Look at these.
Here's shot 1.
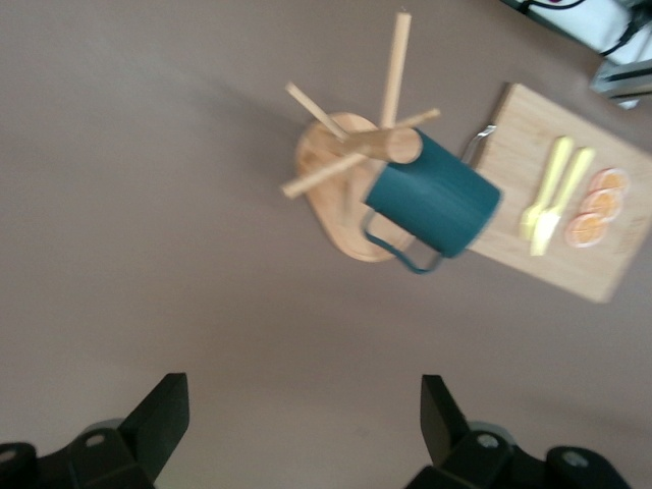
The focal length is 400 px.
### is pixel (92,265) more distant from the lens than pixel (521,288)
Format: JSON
{"result": false}

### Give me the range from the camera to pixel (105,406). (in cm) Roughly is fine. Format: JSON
{"result_cm": 59}

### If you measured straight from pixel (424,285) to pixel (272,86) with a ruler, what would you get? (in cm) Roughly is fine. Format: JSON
{"result_cm": 37}

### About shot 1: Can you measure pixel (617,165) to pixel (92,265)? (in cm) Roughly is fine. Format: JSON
{"result_cm": 79}

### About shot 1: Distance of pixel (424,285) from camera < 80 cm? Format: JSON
{"result": true}

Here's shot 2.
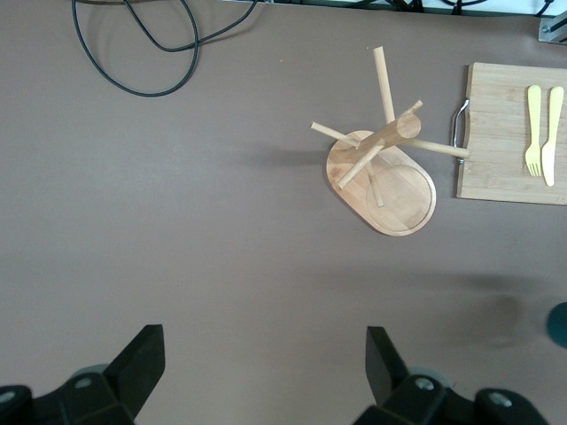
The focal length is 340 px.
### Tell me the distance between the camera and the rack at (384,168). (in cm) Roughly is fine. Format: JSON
{"result_cm": 61}

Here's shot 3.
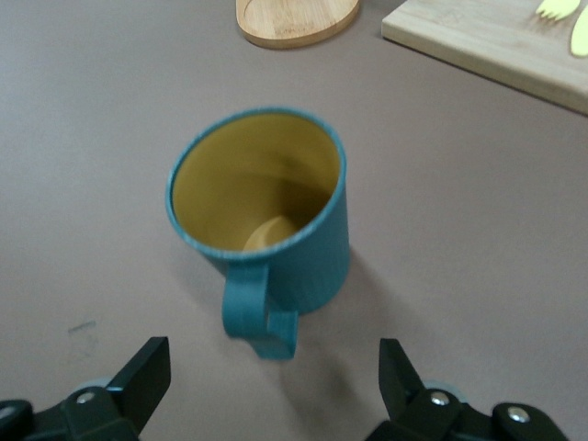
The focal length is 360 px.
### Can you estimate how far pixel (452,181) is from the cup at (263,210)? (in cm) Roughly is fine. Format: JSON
{"result_cm": 13}

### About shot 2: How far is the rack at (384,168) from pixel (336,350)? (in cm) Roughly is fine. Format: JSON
{"result_cm": 35}

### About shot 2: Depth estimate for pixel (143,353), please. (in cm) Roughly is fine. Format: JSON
{"result_cm": 13}

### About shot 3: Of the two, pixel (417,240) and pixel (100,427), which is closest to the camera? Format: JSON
{"result": "pixel (100,427)"}

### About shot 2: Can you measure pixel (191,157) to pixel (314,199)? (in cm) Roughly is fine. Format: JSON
{"result_cm": 23}

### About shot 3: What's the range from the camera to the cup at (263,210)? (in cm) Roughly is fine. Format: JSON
{"result_cm": 24}

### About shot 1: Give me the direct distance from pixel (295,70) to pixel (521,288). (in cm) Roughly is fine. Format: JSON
{"result_cm": 49}

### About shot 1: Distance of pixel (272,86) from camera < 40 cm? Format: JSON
{"result": false}

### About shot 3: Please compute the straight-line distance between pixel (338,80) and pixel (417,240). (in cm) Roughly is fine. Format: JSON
{"result_cm": 18}

